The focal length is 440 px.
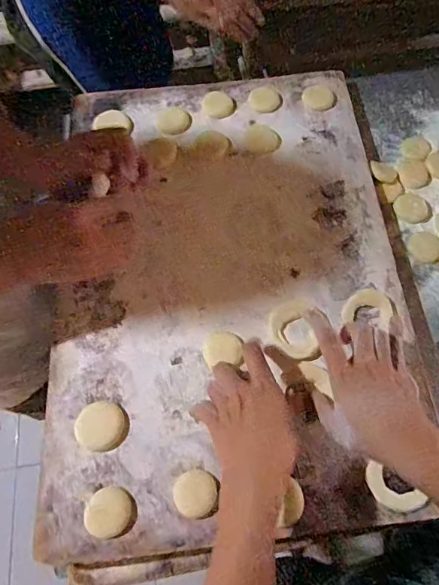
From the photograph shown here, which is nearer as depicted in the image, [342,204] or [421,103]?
[342,204]

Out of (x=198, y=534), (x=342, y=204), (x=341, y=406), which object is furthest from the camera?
(x=342, y=204)

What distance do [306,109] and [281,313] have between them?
1.054 feet

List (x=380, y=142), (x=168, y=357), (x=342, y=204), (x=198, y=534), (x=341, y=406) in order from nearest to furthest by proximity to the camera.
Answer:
(x=341, y=406) → (x=198, y=534) → (x=168, y=357) → (x=342, y=204) → (x=380, y=142)

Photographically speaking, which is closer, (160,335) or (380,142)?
(160,335)

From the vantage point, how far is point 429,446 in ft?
1.262

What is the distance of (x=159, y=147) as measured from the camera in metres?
0.619

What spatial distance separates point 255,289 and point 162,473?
225 millimetres

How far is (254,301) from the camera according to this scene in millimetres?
532

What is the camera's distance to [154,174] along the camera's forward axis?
600 millimetres

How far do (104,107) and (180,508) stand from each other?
558 millimetres

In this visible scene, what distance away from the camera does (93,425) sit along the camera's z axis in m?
0.492

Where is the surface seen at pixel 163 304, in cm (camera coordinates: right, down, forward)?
(-6.6, 1.2, 53.8)

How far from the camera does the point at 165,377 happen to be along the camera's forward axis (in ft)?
1.664

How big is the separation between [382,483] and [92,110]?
628 millimetres

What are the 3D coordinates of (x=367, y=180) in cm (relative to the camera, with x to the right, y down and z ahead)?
(20.5, -15.6, 57.9)

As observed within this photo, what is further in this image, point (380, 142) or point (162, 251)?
point (380, 142)

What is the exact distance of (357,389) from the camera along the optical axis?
41.4 cm

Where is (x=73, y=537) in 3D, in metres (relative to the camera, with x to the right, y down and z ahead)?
(-0.141, 0.237, 0.459)

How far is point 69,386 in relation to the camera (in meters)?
0.515

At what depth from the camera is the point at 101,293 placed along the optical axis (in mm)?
547

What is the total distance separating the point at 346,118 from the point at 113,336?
0.447 metres

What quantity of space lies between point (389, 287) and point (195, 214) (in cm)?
26.7
